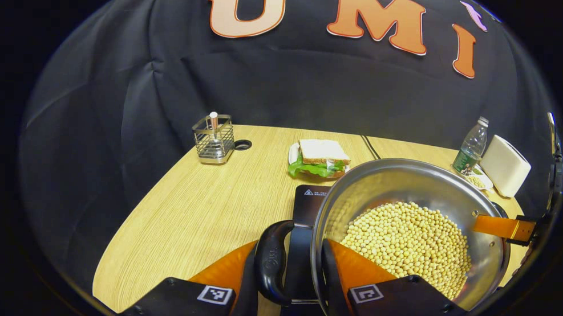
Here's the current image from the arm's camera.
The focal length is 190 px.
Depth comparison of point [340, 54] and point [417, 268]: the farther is point [340, 54].
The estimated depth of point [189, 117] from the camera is 65.8 cm.
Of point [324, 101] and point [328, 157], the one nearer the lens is point [328, 157].
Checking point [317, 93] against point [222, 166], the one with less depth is point [222, 166].
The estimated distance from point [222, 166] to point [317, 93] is 39.9 cm.
